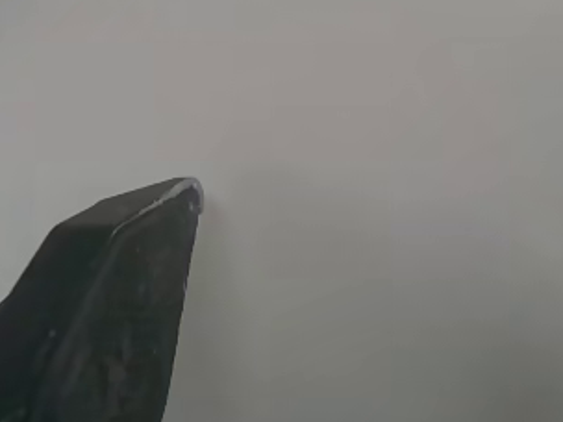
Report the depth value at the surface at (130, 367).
Roughly 7.9 centimeters from the viewpoint.
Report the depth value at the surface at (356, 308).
Roughly 11.1 centimeters from the viewpoint.
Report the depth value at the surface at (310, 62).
Roughly 13.3 centimeters from the viewpoint.
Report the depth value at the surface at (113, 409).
Roughly 7.5 centimeters from the viewpoint.
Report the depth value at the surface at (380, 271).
Roughly 11.4 centimeters from the viewpoint.
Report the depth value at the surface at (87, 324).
Roughly 6.9 centimeters from the viewpoint.
